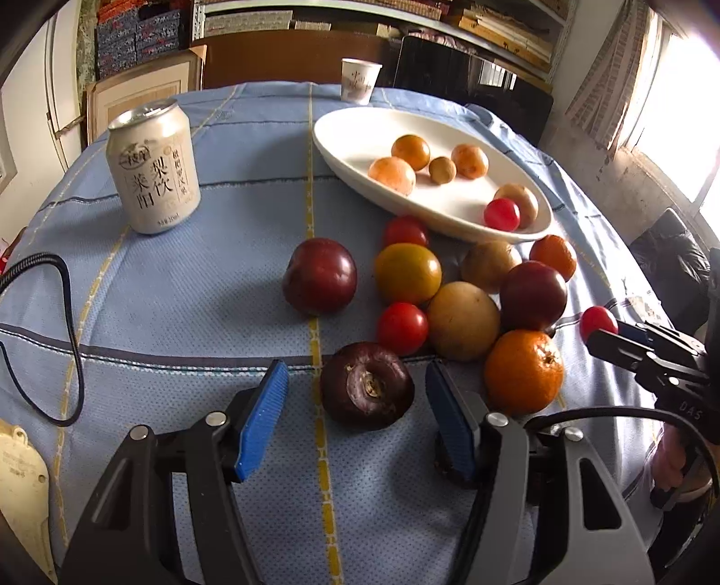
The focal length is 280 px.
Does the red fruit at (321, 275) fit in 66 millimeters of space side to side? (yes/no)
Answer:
Yes
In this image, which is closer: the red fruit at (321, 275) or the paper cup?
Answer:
The red fruit
